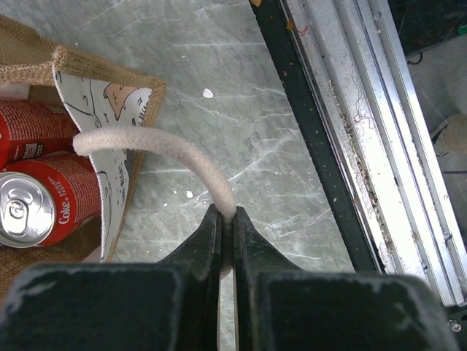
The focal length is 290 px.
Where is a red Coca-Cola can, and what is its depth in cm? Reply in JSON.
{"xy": [49, 194], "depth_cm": 19.2}
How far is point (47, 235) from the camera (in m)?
0.196
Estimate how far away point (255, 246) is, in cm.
9.3
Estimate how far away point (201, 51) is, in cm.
28.3
